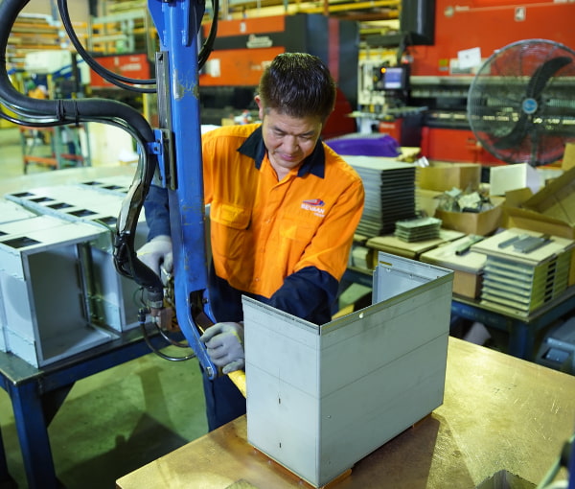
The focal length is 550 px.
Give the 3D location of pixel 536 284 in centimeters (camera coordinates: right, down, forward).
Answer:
(92, 15, 204)

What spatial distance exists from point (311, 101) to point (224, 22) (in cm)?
332

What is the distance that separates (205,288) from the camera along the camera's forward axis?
128cm

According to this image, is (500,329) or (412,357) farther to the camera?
(500,329)

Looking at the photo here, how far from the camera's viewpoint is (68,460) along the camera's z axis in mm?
2199

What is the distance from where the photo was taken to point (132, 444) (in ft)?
7.59

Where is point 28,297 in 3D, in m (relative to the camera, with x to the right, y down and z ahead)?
(-0.70, 0.14, 1.50)

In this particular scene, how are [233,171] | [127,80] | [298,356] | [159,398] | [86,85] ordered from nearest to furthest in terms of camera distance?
[298,356] → [127,80] → [233,171] → [159,398] → [86,85]

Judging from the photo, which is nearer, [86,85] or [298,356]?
[298,356]

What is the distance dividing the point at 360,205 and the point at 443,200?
141 centimetres

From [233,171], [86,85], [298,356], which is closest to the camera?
[298,356]

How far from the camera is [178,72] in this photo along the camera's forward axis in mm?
1088

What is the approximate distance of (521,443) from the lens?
104cm

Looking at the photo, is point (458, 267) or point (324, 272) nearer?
point (324, 272)

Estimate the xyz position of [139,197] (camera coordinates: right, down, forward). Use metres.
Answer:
(-0.30, -0.10, 1.13)

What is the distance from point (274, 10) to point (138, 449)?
14.4 feet

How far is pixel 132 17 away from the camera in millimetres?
5391

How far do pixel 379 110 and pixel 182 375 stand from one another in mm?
2011

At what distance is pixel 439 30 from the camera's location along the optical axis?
11.3ft

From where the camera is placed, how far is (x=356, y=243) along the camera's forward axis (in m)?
2.51

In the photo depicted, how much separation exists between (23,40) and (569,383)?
8484 millimetres

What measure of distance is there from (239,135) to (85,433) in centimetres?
159

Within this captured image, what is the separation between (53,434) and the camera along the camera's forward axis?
236 cm
